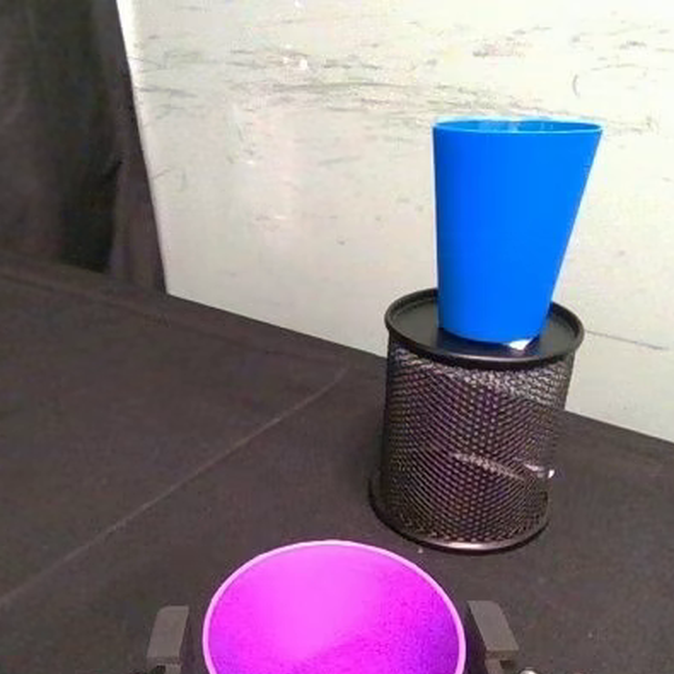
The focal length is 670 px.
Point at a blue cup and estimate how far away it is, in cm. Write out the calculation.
Location: (509, 174)
Endpoints: (437, 231), (570, 231)
Size in pixels = 570 − 437 = 133 px
Actual size ≈ 5.0 cm
Depth = focal length × actual size ÷ size in pixels = 670 × 5.0 ÷ 133 = 25.2 cm
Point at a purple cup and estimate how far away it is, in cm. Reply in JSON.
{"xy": [335, 644], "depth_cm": 20.2}
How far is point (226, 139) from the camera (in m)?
0.883
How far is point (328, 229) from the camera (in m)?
0.829
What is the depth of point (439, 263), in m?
0.281
